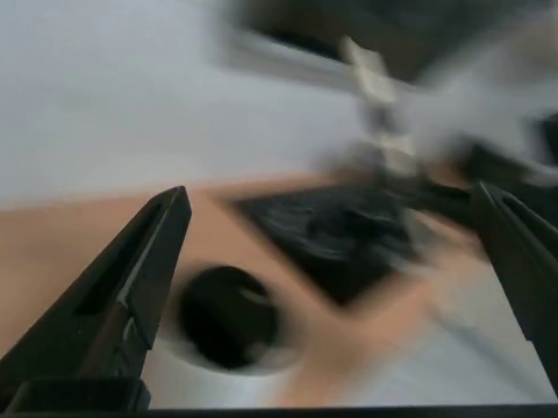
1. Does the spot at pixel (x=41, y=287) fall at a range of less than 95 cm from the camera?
Yes.
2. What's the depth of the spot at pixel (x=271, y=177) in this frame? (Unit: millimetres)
Approx. 1058 mm.
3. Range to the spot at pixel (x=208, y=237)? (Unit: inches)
Approx. 28.5 in.
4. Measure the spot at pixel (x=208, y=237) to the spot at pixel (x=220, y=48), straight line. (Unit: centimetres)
Approx. 35.2 cm.
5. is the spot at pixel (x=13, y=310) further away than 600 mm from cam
No.
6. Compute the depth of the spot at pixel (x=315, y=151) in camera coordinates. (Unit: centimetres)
Approx. 119.6 cm.
